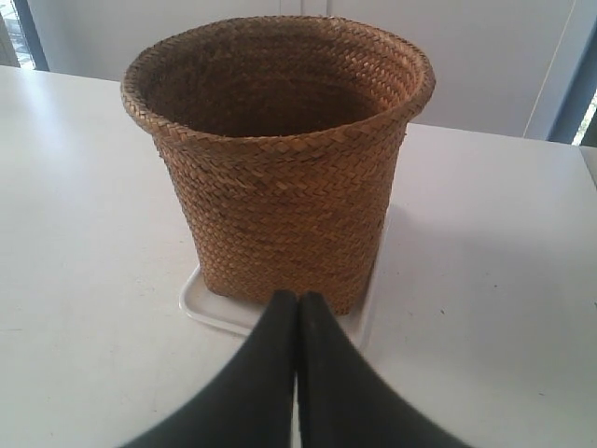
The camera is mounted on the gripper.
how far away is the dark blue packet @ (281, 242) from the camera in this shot I don't see the dark blue packet anywhere in the frame.
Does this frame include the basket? yes
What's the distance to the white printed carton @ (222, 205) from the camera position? This image doesn't seem to have a white printed carton in it.
